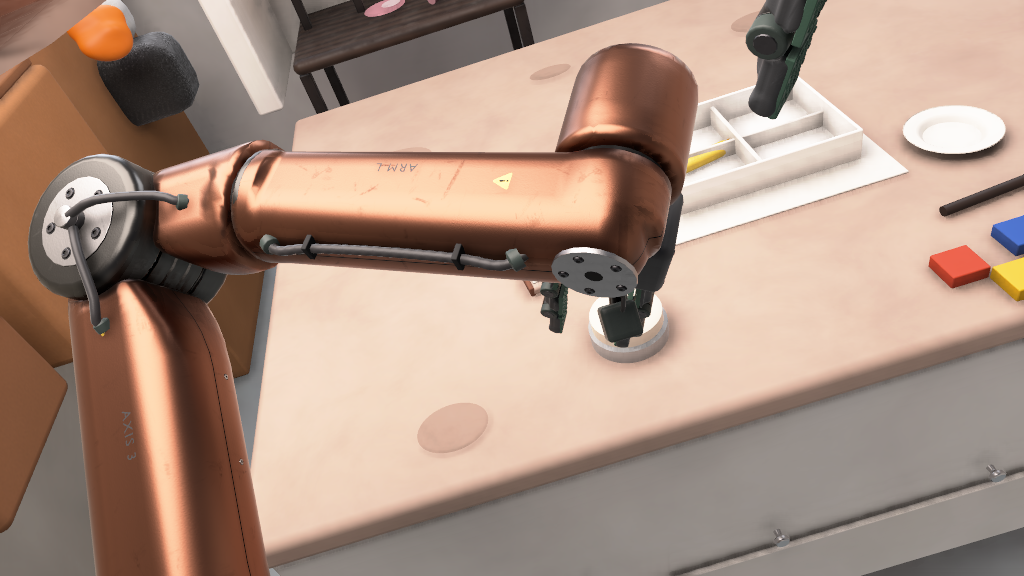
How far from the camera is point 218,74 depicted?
101.58 inches

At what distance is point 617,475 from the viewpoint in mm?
943

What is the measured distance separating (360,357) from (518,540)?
0.36 metres

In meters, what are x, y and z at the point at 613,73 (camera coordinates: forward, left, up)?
(0.398, -0.056, 0.119)

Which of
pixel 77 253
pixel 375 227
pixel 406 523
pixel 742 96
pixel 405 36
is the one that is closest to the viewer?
pixel 375 227

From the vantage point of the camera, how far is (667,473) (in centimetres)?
96.0

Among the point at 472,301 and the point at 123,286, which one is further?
the point at 472,301

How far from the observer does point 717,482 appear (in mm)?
995

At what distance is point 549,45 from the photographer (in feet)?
5.89

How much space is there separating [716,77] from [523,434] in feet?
3.03

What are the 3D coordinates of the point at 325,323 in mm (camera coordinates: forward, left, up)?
(1198, 312, -59)

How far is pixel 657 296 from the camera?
41.37 inches

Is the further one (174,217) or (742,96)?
(742,96)

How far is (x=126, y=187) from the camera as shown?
18.39 inches

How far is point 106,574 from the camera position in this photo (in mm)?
414

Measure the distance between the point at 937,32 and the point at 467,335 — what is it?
110.0cm

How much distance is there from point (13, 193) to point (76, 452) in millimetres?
775

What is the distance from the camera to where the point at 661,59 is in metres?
0.40

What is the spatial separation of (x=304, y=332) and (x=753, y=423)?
718 millimetres

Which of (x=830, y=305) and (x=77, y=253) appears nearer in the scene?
(x=77, y=253)

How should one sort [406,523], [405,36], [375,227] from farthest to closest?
[405,36] > [406,523] > [375,227]

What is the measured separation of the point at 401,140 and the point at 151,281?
1178 millimetres

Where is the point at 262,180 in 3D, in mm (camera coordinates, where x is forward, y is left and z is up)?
(449, 157, 67)
